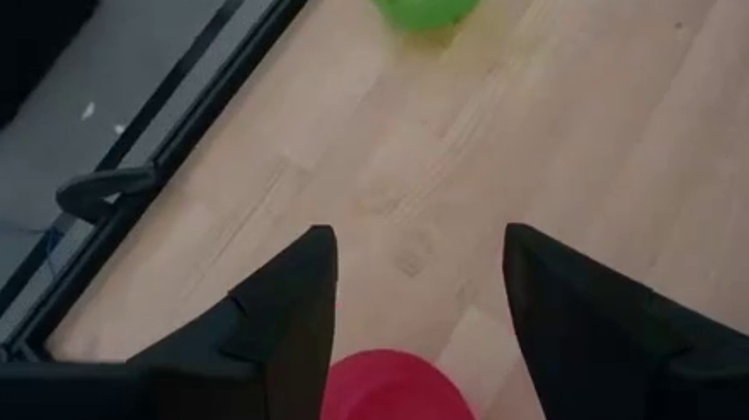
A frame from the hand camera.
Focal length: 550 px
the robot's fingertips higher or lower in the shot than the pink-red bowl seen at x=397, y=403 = higher
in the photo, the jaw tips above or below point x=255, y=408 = above
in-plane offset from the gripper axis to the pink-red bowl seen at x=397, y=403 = 4 millimetres right, 222 millimetres down
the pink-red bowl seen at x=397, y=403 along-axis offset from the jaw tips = 189 millimetres
